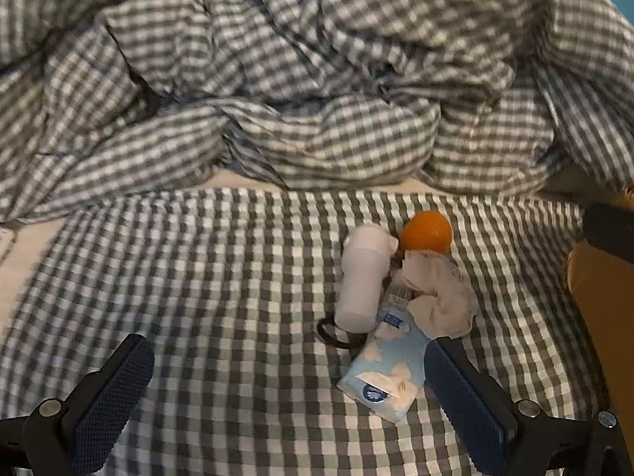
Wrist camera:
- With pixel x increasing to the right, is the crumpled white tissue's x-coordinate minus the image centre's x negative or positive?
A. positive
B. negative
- A
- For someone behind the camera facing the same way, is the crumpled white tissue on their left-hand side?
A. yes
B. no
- B
